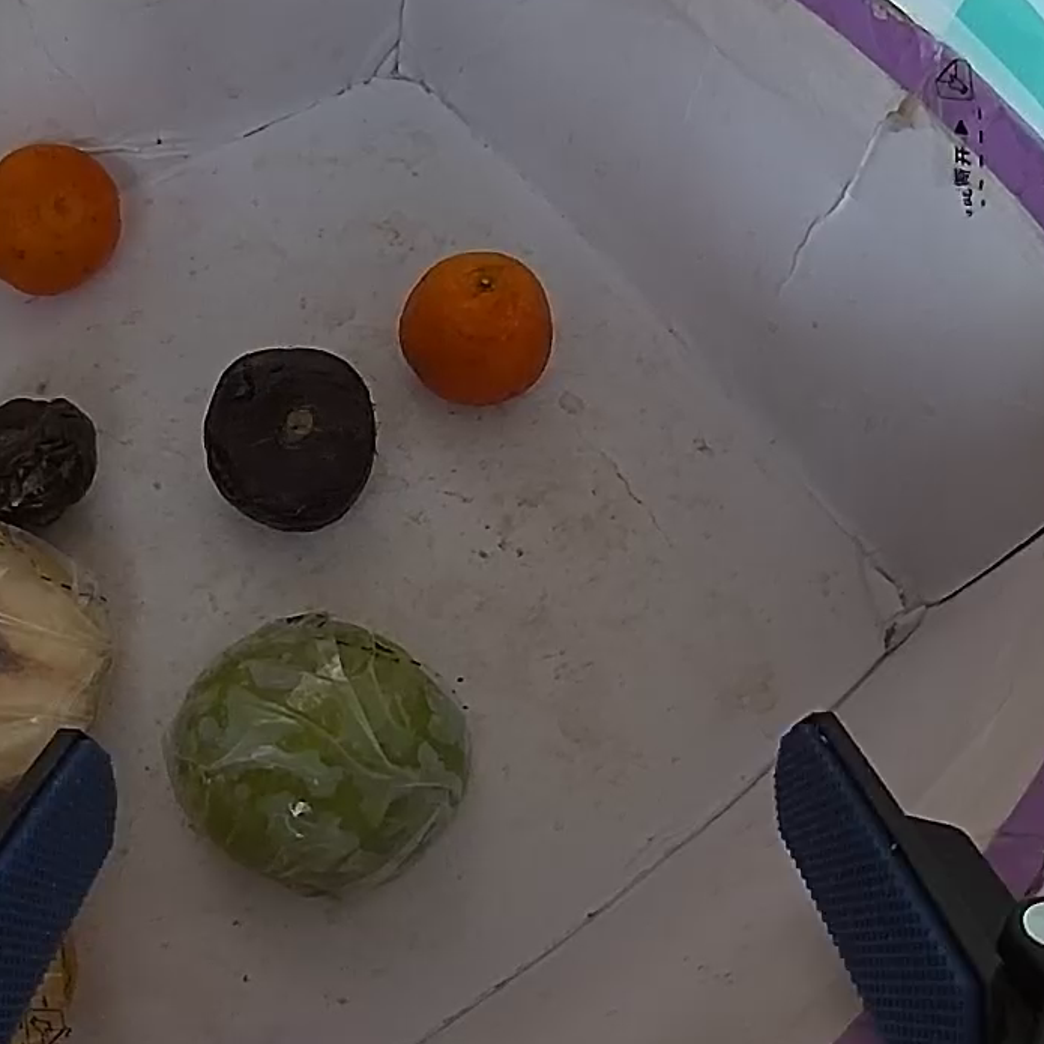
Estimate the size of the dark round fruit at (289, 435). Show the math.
Physical size ≈ 4.2 cm
Edge pixels: (289, 349), (289, 529)
Apparent size = 529 - 349 = 180 px
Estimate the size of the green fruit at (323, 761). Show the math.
Physical size ≈ 5.5 cm
Edge pixels: (219, 658), (415, 853)
Apparent size = √((415 - 219)² + (853 - 658)²) = 276 px
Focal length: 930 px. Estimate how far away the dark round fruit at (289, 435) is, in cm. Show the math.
Distance from the camera = focal length × physical size / apparent size = 930 × 4.2 / 180 = 21.7 cm
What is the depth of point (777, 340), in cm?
22.8
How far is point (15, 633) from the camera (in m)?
0.172
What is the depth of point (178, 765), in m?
0.175
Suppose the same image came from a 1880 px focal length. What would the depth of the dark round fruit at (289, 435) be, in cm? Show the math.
Distance from the camera = focal length × physical size / apparent size = 1880 × 4.2 / 180 = 43.9 cm
